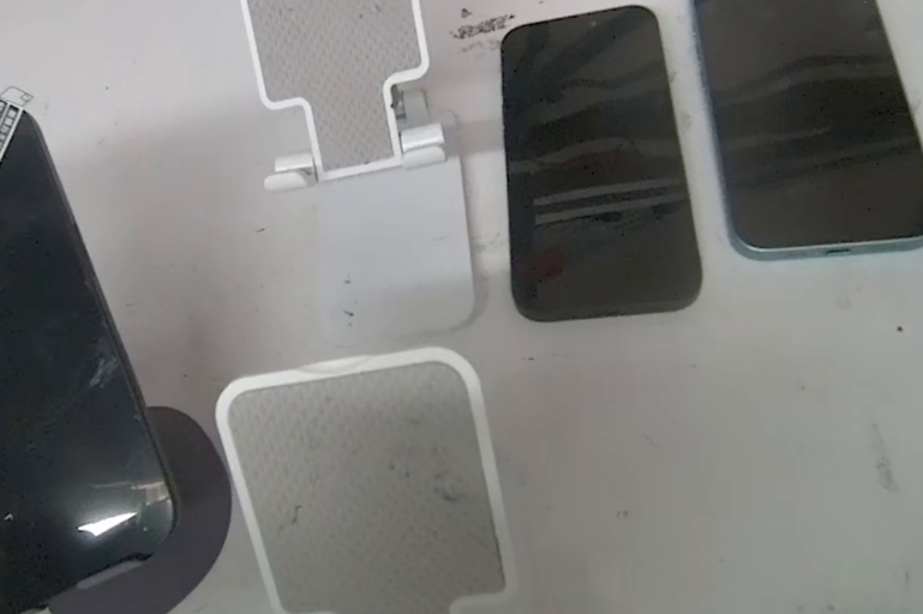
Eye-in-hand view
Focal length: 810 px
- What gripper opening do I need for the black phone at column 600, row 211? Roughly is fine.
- approximately 7 cm
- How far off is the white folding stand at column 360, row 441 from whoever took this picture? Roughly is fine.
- approximately 20 cm
